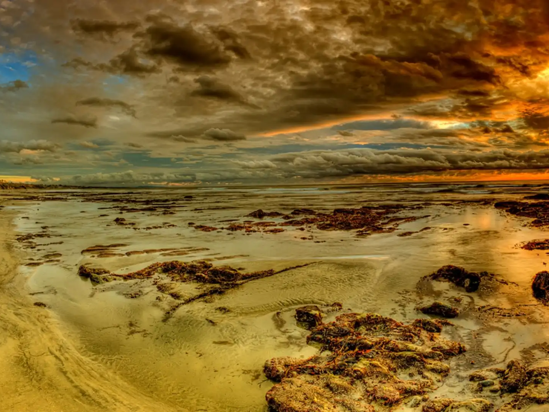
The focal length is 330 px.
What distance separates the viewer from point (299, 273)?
863 centimetres

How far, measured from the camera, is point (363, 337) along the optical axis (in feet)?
16.3

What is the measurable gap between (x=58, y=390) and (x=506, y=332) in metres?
6.29

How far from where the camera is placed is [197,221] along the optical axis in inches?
812

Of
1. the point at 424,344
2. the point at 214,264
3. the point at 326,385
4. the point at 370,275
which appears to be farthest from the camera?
the point at 214,264

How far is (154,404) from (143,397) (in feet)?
0.74

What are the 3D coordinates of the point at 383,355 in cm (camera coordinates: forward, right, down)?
(439, 149, 204)

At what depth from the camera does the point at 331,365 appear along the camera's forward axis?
4267mm

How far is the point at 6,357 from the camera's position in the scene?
5.08 metres

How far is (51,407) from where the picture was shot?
3987 millimetres

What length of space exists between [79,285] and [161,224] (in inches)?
443

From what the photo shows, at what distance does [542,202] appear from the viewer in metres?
25.0

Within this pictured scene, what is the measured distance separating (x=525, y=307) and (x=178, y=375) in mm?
6045

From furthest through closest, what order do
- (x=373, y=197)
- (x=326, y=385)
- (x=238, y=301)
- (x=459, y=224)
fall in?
(x=373, y=197)
(x=459, y=224)
(x=238, y=301)
(x=326, y=385)

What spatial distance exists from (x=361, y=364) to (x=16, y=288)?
8.11 metres

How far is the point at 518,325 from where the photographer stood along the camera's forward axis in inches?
200

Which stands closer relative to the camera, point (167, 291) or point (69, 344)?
point (69, 344)

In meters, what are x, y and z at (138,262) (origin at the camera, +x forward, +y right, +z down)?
(10.45, -4.03, 1.69)

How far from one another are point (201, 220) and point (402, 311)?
54.0 ft

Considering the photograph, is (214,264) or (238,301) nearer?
(238,301)

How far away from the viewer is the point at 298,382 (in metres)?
3.98

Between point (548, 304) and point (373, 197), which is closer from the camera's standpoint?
point (548, 304)

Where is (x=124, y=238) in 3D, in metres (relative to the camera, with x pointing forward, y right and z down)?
(14.79, -6.25, 1.40)
